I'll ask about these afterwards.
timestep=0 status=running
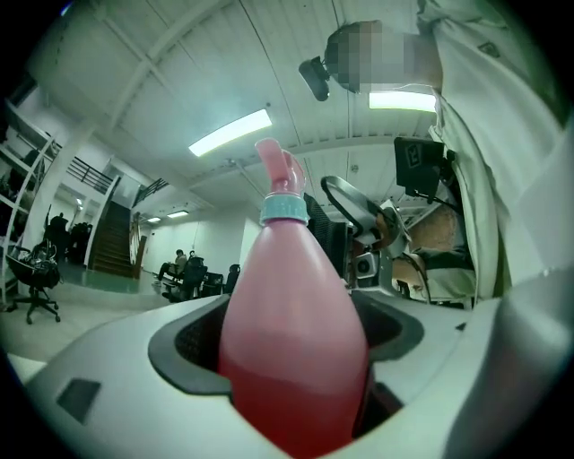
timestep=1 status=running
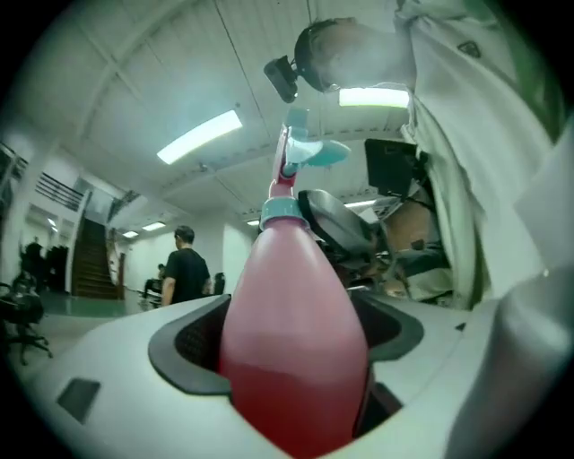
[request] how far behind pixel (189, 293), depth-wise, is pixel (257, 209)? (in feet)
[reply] 7.1
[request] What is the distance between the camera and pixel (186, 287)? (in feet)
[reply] 2.9
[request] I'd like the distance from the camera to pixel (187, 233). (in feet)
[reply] 3.6
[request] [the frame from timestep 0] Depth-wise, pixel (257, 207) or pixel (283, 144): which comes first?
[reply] pixel (283, 144)
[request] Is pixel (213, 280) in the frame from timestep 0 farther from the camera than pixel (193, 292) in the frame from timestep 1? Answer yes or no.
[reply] yes
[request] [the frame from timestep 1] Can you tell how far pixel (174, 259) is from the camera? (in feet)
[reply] 2.9
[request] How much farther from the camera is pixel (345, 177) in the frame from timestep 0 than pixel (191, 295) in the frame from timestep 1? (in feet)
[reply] 4.6
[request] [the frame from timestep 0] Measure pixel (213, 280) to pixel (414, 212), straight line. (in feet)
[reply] 17.2
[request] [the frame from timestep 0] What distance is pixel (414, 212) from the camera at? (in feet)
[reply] 9.5
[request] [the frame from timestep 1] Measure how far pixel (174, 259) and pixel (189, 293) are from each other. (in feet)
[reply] 1.0
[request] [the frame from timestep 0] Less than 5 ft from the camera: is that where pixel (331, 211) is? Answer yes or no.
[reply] no
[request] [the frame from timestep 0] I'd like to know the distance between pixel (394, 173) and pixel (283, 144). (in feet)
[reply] 6.6
